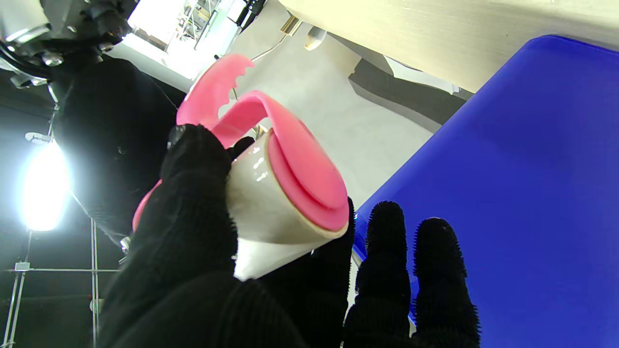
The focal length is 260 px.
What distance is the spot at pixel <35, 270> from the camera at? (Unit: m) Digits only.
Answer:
2.10
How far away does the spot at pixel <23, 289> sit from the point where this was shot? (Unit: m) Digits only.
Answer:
1.97
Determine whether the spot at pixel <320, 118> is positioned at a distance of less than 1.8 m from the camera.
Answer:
Yes.
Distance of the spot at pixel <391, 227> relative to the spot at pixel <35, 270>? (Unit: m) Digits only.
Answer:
3.04
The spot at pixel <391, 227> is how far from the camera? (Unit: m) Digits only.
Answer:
0.13
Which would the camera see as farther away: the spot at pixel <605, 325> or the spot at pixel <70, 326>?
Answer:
spot at pixel <70, 326>
